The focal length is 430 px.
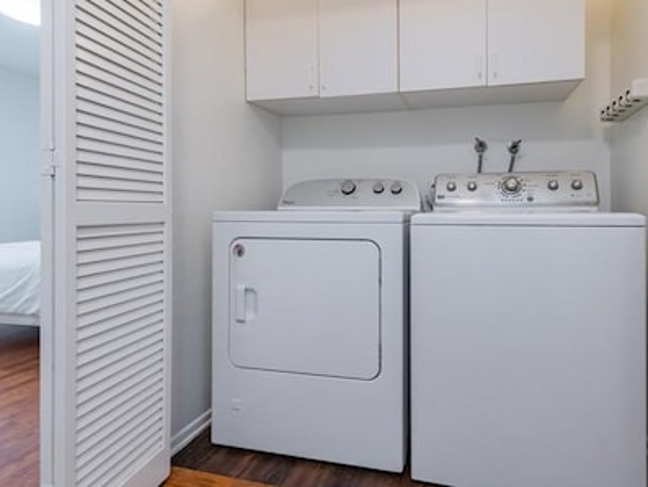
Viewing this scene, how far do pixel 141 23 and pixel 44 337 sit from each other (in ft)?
3.16

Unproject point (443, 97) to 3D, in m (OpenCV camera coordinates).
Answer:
(0.59, -0.71, 1.98)

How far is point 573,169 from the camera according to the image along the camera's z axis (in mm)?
1990

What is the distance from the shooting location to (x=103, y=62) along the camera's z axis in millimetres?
1257

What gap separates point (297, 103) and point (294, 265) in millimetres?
979

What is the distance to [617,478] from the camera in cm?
129

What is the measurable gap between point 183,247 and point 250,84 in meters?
0.91

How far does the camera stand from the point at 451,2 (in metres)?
1.78

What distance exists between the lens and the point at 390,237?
1.55 metres

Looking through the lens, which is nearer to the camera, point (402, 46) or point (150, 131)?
point (150, 131)

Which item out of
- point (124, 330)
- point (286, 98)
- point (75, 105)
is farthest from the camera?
point (286, 98)

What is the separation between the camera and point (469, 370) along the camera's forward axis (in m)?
1.44

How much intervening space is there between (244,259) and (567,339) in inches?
47.6

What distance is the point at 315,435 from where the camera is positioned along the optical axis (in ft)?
5.59

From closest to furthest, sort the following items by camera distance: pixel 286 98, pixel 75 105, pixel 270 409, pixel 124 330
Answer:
pixel 75 105, pixel 124 330, pixel 270 409, pixel 286 98

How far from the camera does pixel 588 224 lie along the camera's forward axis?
1.26 m

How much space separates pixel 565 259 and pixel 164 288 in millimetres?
1337

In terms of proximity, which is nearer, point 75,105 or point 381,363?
point 75,105

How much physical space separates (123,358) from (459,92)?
5.52 feet

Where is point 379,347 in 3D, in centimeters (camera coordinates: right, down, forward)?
(21, 37, 159)

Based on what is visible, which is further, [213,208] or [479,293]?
[213,208]

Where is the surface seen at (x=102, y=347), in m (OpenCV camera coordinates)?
(-0.61, 0.28, 1.32)

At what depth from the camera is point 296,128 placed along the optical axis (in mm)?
2538
